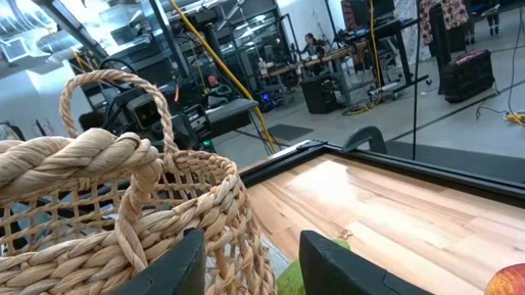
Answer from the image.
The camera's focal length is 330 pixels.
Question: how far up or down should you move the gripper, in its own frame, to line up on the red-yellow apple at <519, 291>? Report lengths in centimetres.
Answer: You'd move 7.7 cm down.

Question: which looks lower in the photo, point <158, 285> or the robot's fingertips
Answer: Point <158, 285> is lower in the photo.

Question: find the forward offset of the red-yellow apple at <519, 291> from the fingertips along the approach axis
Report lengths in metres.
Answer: 0.072 m or so.

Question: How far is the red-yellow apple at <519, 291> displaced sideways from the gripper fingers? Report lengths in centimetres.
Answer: My estimate is 17.2 cm to the right.

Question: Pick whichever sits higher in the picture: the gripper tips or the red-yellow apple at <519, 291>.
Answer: In the picture, the gripper tips appear higher than the red-yellow apple at <519, 291>.

